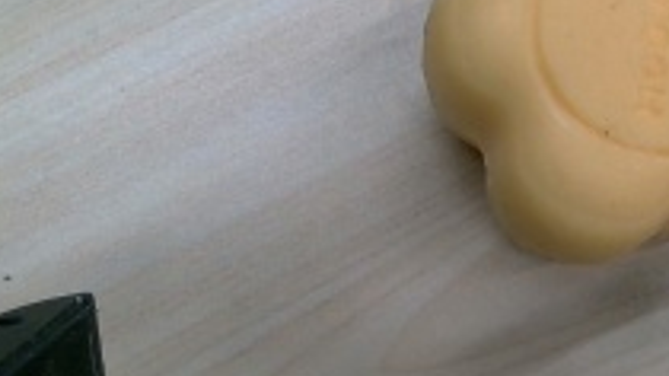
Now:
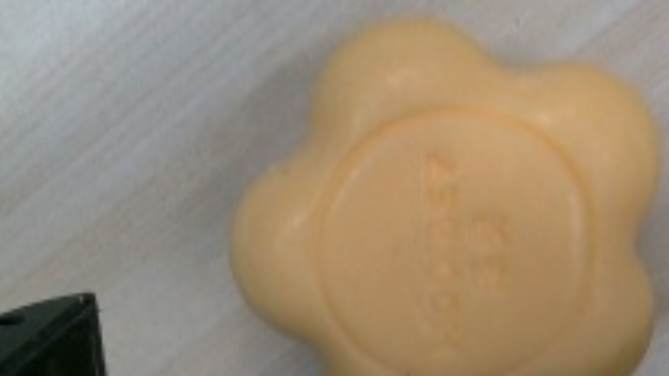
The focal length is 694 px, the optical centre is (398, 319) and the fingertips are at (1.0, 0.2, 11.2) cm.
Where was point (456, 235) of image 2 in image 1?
out of view
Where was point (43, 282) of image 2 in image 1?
[178, 93]
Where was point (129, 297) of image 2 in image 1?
[266, 122]
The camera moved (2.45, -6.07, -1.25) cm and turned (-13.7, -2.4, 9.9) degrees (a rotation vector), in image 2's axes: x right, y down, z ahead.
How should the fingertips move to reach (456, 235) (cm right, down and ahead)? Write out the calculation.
In image 1: out of view, so can't triangulate
Depth ≈ 9.3 cm
Right of the camera = (x − centre x) × depth / focal length = (456 − 398) × 9.3 / 694 = 0.8 cm
Down from the camera = (y − centre y) × depth / focal length = (235 − 319) × 9.3 / 694 = -1.1 cm
Offset = (right, down, depth) − fingertips = (0.8, -1.1, 9.3) − (1.0, 0.2, 11.2) = (-0.2, -1.3, -1.9) cm
If I closed now, would that point be between the fingertips? no
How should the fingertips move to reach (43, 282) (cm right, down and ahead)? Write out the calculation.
In image 1: (178, 93)
Lens distortion: small
Corrected for the turn = (178, 93) rotated by (13.7, 2.4, -9.9) degrees = (134, -59)
Shift in y = -59 − 282 = -341 px
Pixels from centre = -59 − 319 = -378 px
Depth = (focal length × move down − pixels from centre × move ahead) / shift = (694 × (-6.07) − (-378) × (-1.25)) / (-341) = (-4212.58 − 472.5) / (-341) = -4685.08 / (-341) = 13.7 cm
Right of the camera = (x − centre x) × depth / focal length = (43 − 398) × 13.7 / 694 = -7.0 cm
Down from the camera = (y − centre y) × depth / focal length = (282 − 319) × 13.7 / 694 = -0.7 cm
Offset = (right, down, depth) − fingertips = (-7.0, -0.7, 13.7) − (1.0, 0.2, 11.2) = (-8.0, -0.9, 2.5) cm
If I closed now, would that point be between the fingertips? no
